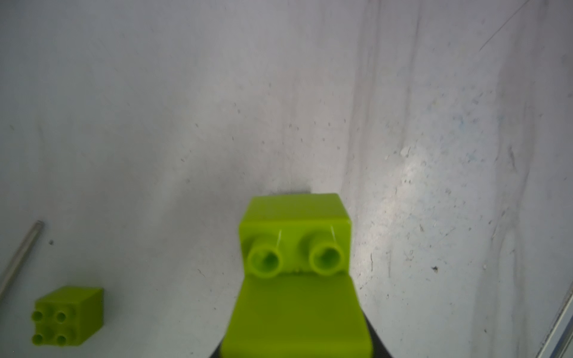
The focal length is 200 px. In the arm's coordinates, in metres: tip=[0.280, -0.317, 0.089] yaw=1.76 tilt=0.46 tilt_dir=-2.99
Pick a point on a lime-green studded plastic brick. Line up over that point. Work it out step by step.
Lime-green studded plastic brick: pixel (68, 312)
Spot straight below the gripper: (294, 244)
Offset right in the image ≈ -0.163 m
Offset up in the image ≈ -0.038 m
Image right, in the arm's axes = (cos(yaw), sin(yaw)) = (cos(1.76), sin(1.76)) = (-0.188, 0.982)
Image up, in the arm's axes = (-sin(yaw), cos(yaw)) = (-0.982, -0.188)
Move = offset right × image right + offset up × image up = -0.163 × (-0.188, 0.982) + (-0.038) × (-0.982, -0.188) = (0.068, -0.153) m
Target = tip + move = (0.280, -0.317) + (0.068, -0.153) = (0.348, -0.470) m
Length of the move = √(0.068² + (-0.153)²) = 0.167 m
Lined up to begin with (within 0.02 m)? 0.167 ≥ 0.02, so no
